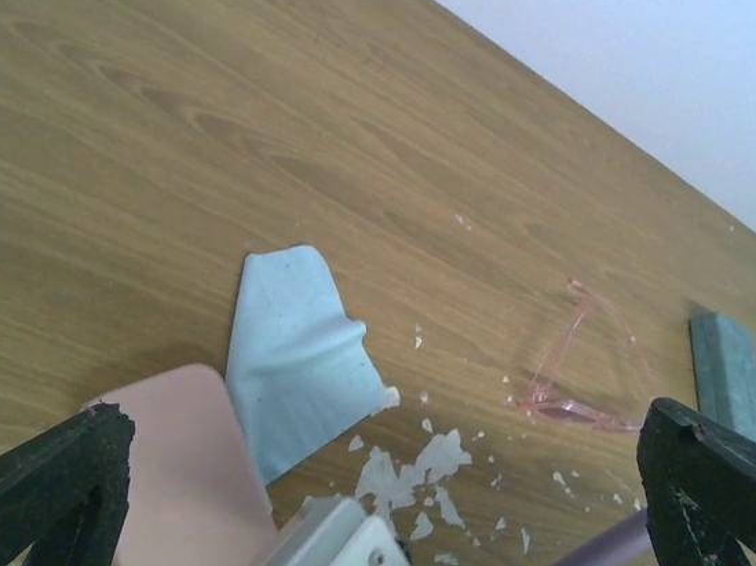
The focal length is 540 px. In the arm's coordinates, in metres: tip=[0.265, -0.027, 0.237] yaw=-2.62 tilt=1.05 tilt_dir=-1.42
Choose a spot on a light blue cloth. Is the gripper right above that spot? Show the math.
Light blue cloth: pixel (305, 382)
Going straight down, the gripper lands at: (151, 497)
Offset right in the picture ≈ 0.083 m
Offset up in the picture ≈ 0.068 m
Picture right, in the arm's axes = (cos(yaw), sin(yaw)) = (cos(-2.62), sin(-2.62)) = (-0.867, -0.498)
Picture up, in the arm's axes = (-sin(yaw), cos(yaw)) = (0.498, -0.867)
Move = offset right · picture right + offset up · picture up = 0.083 · (-0.867, -0.498) + 0.068 · (0.498, -0.867) = (-0.038, -0.100) m
Target = tip + move = (0.265, -0.027) + (-0.038, -0.100) = (0.227, -0.127) m
Distance to move = √((-0.038)² + (-0.100)²) = 0.107 m
Lined up (within 0.02 m)? 0.107 ≥ 0.02, so no
